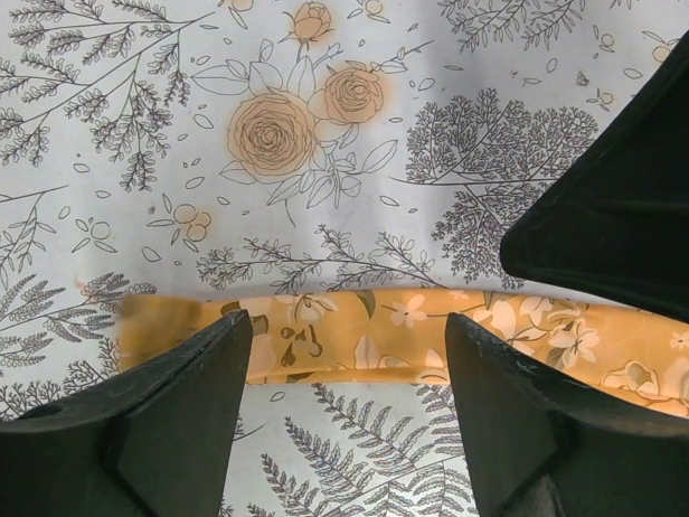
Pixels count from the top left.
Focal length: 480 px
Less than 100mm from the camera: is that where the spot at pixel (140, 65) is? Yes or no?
no
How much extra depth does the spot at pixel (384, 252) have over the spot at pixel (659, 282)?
About 99mm further away.
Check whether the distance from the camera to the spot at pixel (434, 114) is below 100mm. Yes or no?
no
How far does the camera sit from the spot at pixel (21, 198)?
209mm or so.
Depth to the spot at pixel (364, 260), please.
210mm from the camera.
